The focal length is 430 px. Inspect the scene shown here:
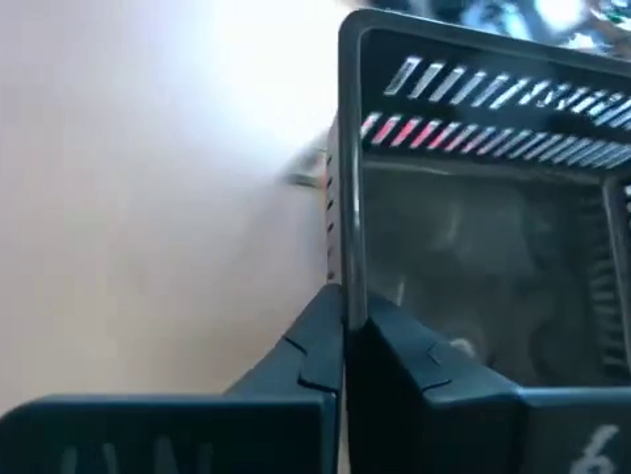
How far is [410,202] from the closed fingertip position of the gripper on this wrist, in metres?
0.11

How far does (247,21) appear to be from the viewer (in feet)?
1.47

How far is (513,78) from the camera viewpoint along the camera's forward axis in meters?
0.15

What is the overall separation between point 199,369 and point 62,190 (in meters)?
0.14

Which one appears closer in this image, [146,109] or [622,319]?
[622,319]

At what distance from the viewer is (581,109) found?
17.5cm

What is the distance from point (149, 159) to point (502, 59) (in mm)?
249

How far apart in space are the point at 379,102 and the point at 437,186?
0.208 ft

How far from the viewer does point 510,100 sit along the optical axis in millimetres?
168

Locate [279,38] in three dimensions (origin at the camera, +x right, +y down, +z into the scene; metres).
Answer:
(-0.040, -0.217, 0.471)

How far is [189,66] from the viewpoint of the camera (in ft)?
1.23

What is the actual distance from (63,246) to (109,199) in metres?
0.04

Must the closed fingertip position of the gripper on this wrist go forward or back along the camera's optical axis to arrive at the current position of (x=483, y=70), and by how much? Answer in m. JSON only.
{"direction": "forward", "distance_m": 0.042}

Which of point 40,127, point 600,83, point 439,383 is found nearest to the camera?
point 439,383

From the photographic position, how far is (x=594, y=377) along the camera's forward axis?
0.21 m

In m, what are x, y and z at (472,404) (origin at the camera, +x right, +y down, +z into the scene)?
(0.017, 0.018, 0.047)

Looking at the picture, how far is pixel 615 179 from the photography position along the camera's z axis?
9.11 inches

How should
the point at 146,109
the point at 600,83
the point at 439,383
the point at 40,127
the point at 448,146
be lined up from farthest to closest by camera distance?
the point at 146,109
the point at 40,127
the point at 448,146
the point at 600,83
the point at 439,383

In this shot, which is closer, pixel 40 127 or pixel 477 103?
pixel 477 103

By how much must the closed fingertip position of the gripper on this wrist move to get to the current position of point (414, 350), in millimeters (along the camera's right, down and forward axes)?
(6, -1, -38)

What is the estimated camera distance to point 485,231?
21.1 centimetres

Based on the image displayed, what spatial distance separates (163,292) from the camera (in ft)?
0.92

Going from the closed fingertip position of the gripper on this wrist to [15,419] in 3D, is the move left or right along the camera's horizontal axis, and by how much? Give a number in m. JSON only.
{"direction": "left", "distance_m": 0.035}

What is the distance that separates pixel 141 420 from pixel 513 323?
203 mm

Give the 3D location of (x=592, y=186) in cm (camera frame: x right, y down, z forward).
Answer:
(15.2, -2.8, 23.4)

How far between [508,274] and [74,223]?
250mm

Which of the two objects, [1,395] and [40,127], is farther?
[40,127]
